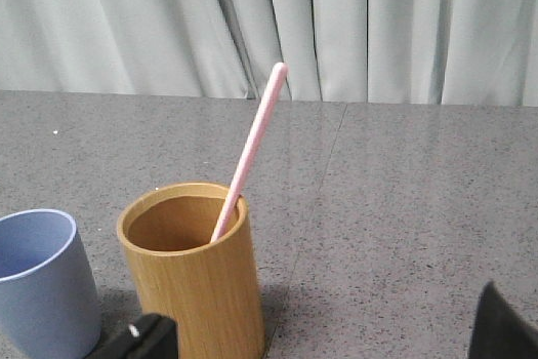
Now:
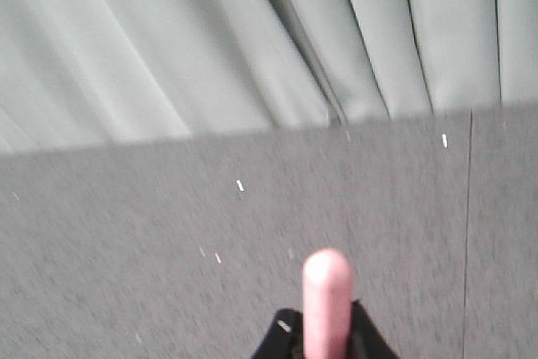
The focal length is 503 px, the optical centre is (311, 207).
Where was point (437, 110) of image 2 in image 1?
[324, 100]
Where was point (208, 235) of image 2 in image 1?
[142, 153]
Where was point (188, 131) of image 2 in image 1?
[132, 92]
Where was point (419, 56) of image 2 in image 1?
[316, 59]
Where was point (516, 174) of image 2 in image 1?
[367, 140]
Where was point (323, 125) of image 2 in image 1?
[242, 98]
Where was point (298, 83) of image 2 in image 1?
[228, 64]
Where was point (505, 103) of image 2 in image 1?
[369, 101]
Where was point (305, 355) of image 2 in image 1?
moved
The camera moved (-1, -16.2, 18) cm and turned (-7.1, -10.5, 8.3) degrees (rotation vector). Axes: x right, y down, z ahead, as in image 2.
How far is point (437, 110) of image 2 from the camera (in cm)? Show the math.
Same point in image 1: (324, 100)
Lens distortion: small
With the camera's turn undone = (324, 100) rotated by (7.1, 10.5, -8.3) degrees = (398, 22)
Parallax in y = 22 - 110 = -88 px
Pixels from centre = 22 - 207 = -185 px
Depth = (focal length × move down - pixels from centre × move ahead) / parallax = (503 × (-16.2) - (-185) × 18) / (-88) = (-8148.6 - (-3330)) / (-88) = -4818.6 / (-88) = 54.8 cm
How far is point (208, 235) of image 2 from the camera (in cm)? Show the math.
Same point in image 1: (142, 153)
Lens distortion: small
With the camera's turn undone = (142, 153) rotated by (7.1, 10.5, -8.3) degrees = (227, 111)
Parallax in y = 111 - 235 = -124 px
Pixels from centre = 111 - 207 = -96 px
Depth = (focal length × move down - pixels from centre × move ahead) / parallax = (503 × (-16.2) - (-96) × 18) / (-124) = (-8148.6 - (-1728)) / (-124) = -6420.6 / (-124) = 51.8 cm
